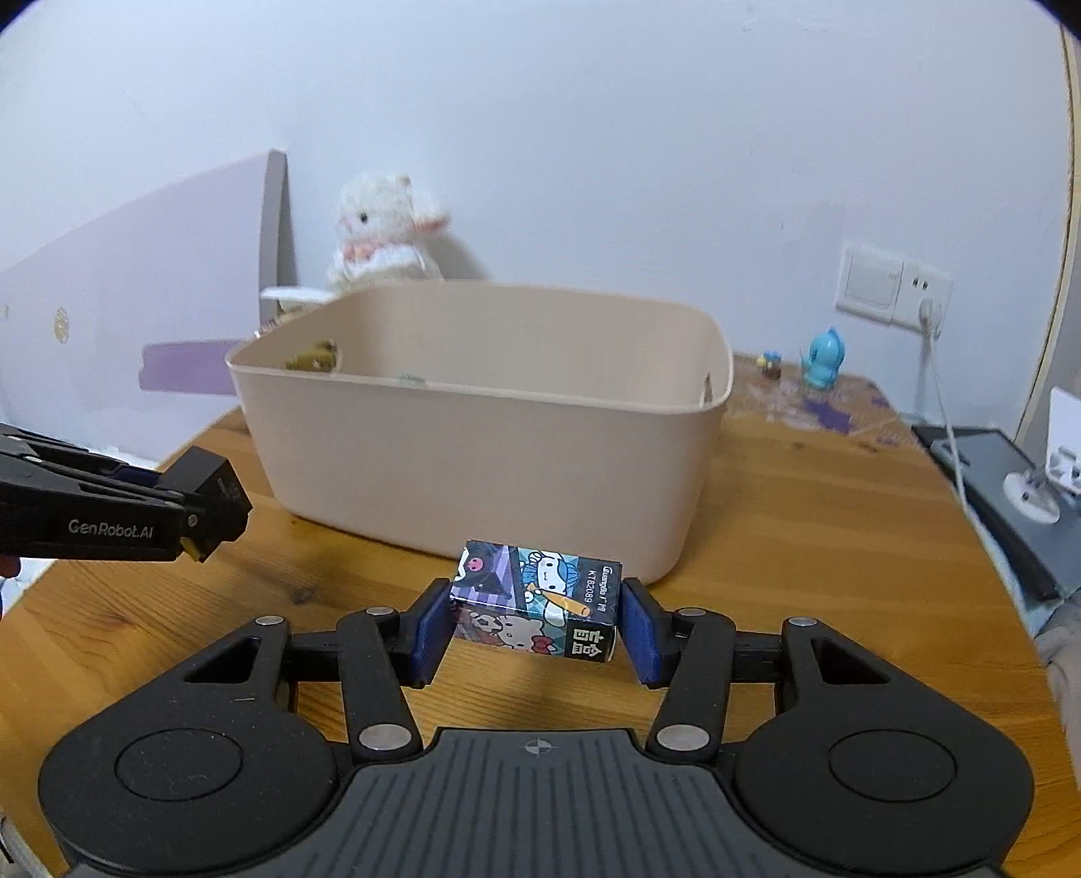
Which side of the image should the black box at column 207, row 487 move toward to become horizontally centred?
right

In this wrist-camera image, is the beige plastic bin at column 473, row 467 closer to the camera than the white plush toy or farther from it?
closer

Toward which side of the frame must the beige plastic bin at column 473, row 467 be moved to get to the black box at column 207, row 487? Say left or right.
left

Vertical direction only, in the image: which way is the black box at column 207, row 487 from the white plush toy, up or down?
down

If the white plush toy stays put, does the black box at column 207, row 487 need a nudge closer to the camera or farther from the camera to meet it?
farther

